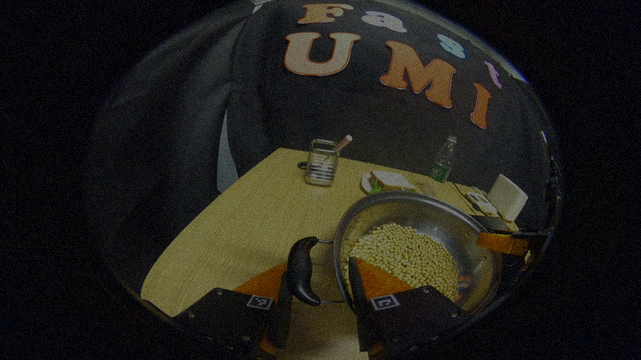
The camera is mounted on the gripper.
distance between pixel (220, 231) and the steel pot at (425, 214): 34.5 cm.
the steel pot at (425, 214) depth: 23.9 cm.
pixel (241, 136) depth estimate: 65.8 cm.
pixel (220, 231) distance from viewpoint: 19.8 cm.
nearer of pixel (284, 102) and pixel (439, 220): Pixel (439, 220).
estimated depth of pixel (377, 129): 61.5 cm.
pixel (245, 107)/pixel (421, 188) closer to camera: Pixel (421, 188).
